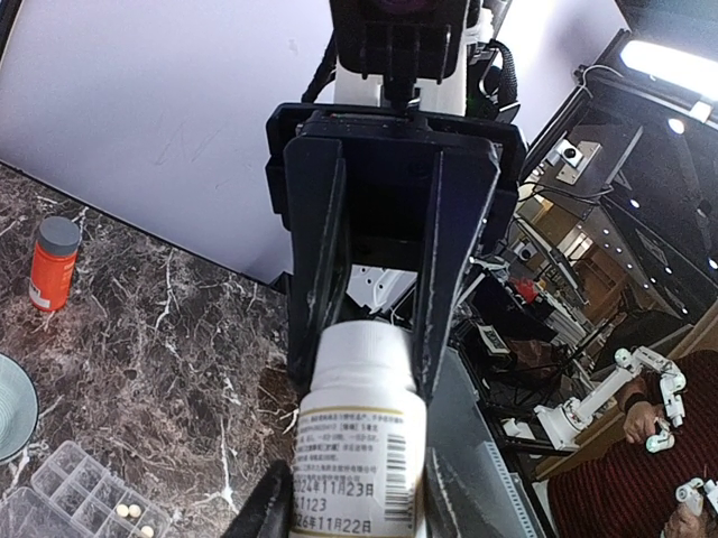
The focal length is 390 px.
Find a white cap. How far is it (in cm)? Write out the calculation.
Pixel: (357, 352)
Edges: (317, 354), (409, 356)
Apparent size = sqrt((409 - 317)^2 + (356 - 354)^2) = 92 px
Real size: about 2.4 cm
Distance = focal length * real size / apparent size = 390 * 2.4 / 92 = 10.2 cm
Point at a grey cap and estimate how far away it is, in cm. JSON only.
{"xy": [58, 238], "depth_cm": 33.1}
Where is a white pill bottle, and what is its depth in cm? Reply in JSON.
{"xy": [362, 414], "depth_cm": 8.3}
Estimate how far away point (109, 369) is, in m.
0.379
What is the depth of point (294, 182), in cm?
12.0
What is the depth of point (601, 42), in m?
0.607
